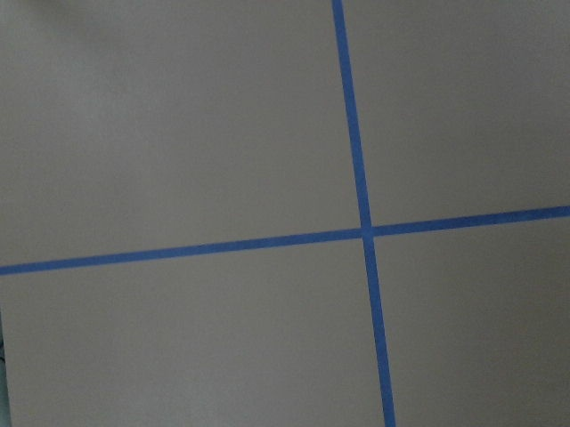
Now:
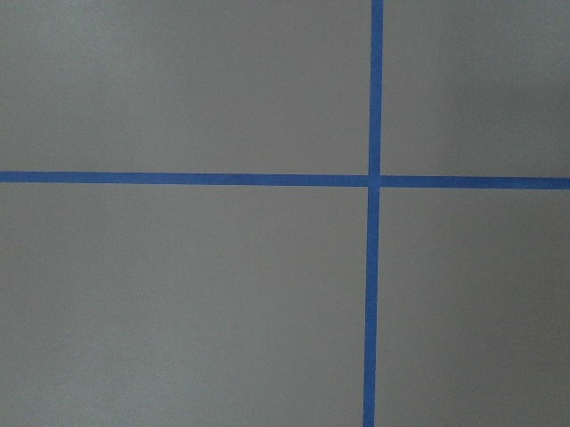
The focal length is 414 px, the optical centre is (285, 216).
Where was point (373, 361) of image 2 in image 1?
[390, 400]
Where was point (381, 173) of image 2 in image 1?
[372, 224]
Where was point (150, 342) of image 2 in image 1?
[186, 400]
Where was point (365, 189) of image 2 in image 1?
[360, 240]
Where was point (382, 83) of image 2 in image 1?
[362, 144]
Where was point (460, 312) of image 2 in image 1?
[466, 346]
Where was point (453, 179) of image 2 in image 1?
[440, 222]
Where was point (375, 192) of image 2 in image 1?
[369, 242]
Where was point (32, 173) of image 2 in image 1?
[72, 261]
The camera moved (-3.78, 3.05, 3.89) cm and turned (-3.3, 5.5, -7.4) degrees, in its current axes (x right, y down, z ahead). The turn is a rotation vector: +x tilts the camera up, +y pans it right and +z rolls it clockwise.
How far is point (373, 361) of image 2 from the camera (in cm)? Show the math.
In image 1: (390, 400)
Lens distortion: small
Without the rotation = (390, 400) rotated by (3.3, -5.5, 7.4) degrees = (325, 378)
Disparity in x = 325 - 373 = -48 px
Pixels from centre = 325 - 285 = 40 px
Depth = (focal length * move right - pixels from centre * move ahead) / disparity = (414 * (-3.78) - 40 * 3.89) / (-48) = (-1564.92 - 155.6) / (-48) = -1720.52 / (-48) = 35.8 cm
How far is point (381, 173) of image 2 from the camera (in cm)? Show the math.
In image 1: (372, 224)
Lens distortion: small
Without the rotation = (372, 224) rotated by (3.3, -5.5, 7.4) degrees = (331, 209)
Disparity in x = 331 - 381 = -50 px
Pixels from centre = 331 - 285 = 46 px
Depth = (focal length * move right - pixels from centre * move ahead) / disparity = (414 * (-3.78) - 46 * 3.89) / (-50) = (-1564.92 - 178.94) / (-50) = -1743.86 / (-50) = 34.9 cm
